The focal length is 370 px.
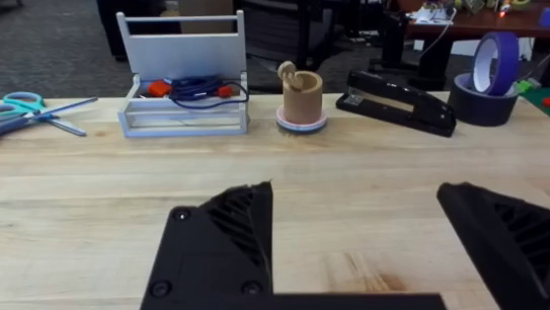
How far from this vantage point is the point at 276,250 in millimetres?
374

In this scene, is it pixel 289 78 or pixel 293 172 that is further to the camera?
pixel 289 78

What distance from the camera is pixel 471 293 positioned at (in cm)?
33.2

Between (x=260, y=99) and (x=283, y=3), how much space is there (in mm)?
1288

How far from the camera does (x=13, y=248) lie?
0.377 m

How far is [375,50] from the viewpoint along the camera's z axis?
318.3 centimetres

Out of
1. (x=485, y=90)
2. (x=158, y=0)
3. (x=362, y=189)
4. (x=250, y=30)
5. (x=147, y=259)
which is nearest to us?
(x=147, y=259)

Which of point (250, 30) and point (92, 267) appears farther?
point (250, 30)

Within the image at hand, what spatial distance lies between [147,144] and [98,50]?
328.0 centimetres

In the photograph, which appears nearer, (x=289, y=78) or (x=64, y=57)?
(x=289, y=78)

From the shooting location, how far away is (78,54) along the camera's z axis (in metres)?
3.258

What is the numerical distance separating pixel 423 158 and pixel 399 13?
3.630ft

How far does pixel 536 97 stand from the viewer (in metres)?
0.635

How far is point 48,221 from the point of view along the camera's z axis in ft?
1.340

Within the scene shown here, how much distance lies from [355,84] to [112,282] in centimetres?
43.7

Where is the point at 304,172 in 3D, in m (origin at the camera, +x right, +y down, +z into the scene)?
(0.038, 0.023, 0.479)

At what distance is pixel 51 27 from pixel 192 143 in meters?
4.234

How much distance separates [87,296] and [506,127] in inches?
23.65

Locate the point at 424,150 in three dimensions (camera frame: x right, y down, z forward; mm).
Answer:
(210, -6, 518)

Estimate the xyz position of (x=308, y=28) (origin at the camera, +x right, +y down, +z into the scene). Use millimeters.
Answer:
(162, -612, 1808)

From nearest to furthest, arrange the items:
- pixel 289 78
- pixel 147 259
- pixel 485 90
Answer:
1. pixel 147 259
2. pixel 289 78
3. pixel 485 90

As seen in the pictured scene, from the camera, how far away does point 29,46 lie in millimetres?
3436

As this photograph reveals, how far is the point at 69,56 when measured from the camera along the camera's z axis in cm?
323.8
